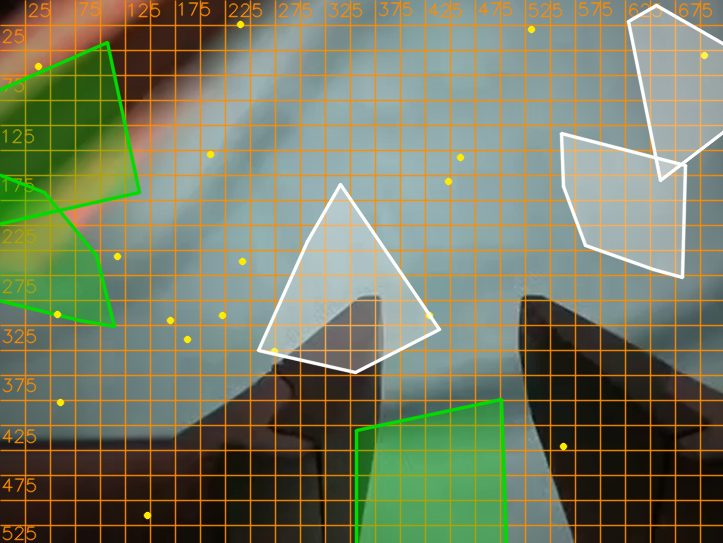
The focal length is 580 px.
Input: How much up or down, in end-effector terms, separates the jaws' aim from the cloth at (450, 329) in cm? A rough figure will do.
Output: Looks like 3 cm down.
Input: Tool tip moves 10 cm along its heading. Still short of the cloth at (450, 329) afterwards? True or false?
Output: false
